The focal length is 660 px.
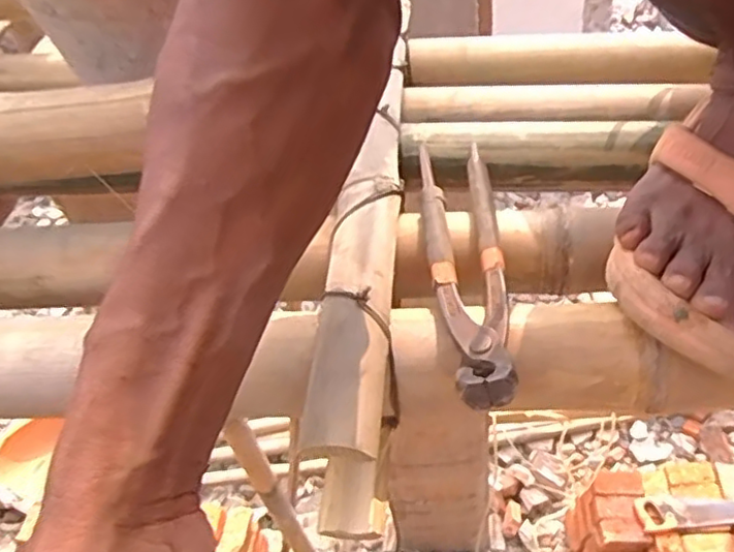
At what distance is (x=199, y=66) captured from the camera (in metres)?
0.276

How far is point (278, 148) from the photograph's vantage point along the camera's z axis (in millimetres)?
278

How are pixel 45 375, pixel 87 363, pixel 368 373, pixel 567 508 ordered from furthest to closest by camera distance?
1. pixel 567 508
2. pixel 45 375
3. pixel 368 373
4. pixel 87 363

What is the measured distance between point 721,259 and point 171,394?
265 millimetres

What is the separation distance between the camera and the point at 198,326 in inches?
10.45

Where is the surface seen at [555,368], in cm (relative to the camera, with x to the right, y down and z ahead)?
(10.1, 4.9, 33.6)

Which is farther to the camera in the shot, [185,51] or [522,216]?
[522,216]

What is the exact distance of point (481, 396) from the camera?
303mm

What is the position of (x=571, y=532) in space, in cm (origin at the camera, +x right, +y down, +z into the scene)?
(71.6, 89.8, 216.6)

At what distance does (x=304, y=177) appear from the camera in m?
0.288

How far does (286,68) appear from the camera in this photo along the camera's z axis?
28.1 centimetres

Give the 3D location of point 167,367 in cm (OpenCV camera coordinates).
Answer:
(-7.4, 3.5, 26.0)

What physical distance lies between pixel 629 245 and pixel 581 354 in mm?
68

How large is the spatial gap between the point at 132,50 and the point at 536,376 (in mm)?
322

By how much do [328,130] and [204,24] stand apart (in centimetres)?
6.1

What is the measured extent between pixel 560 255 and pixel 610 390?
0.101 metres

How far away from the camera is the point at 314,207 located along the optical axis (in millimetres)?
299

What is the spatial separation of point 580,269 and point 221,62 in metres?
0.240

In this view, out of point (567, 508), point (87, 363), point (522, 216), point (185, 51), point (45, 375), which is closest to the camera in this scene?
point (87, 363)

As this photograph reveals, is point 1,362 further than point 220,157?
Yes

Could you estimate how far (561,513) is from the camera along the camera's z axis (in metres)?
2.248

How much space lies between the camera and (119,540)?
0.229 meters
